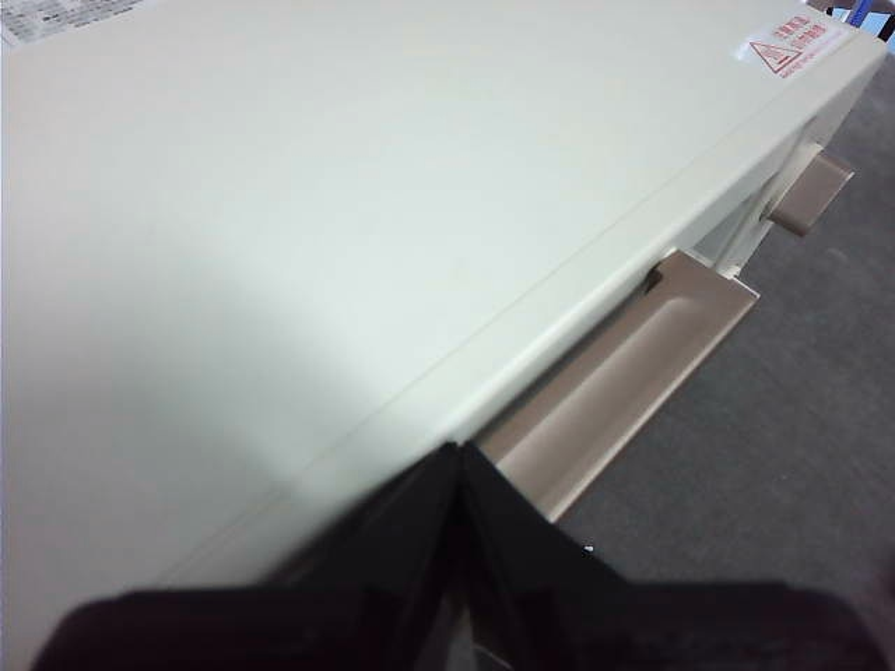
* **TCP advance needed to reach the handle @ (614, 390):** 36mm
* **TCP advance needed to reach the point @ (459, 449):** 5mm
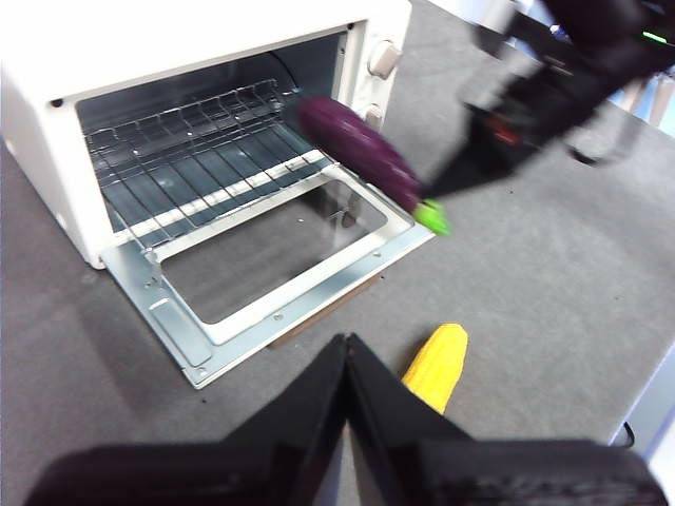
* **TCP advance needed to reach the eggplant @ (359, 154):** 265mm
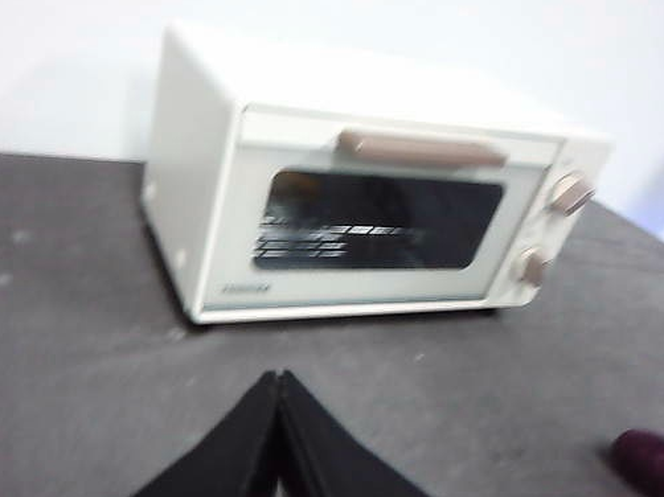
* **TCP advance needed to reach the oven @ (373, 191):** 351mm
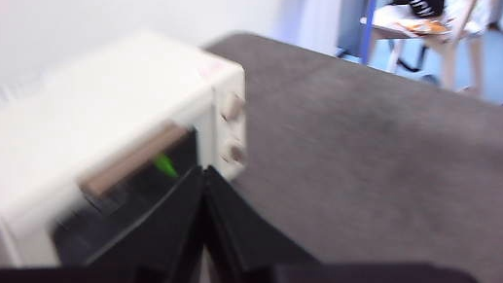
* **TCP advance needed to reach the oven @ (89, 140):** 329mm
